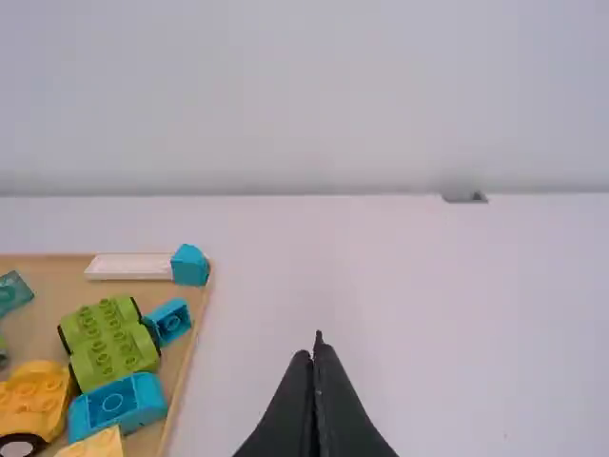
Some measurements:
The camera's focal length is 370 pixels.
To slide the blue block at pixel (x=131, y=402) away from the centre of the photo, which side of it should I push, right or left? right
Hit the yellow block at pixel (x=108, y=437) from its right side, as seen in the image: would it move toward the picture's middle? no
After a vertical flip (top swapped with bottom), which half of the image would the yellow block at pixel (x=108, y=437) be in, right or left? left
